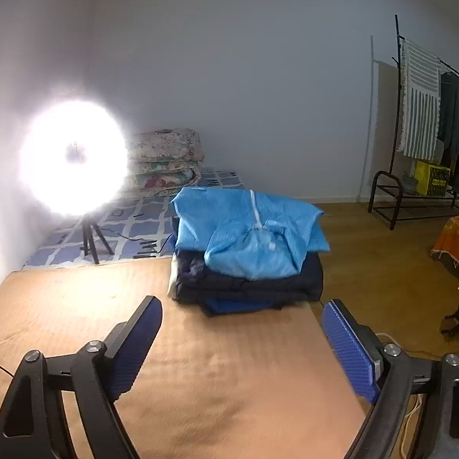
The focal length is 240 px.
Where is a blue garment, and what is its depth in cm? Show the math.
Position in the image: (252, 235)
Endpoints: (179, 226), (328, 245)
Size in pixels = sqrt((328 - 179)^2 + (245 - 226)^2) = 150 px
Actual size: about 31.2 cm
Distance from the camera = focal length * actual size / size in pixels = 240 * 31.2 / 150 = 49.9 cm
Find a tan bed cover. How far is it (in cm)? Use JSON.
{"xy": [252, 390], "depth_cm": 32.2}
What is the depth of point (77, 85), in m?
1.078
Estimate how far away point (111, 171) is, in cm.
67.8
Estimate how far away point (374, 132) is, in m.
1.617
